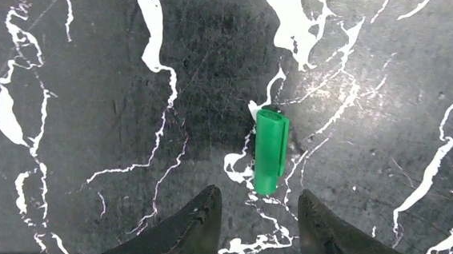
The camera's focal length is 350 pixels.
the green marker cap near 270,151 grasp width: 0.5 in.
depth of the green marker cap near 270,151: 6.0 in.
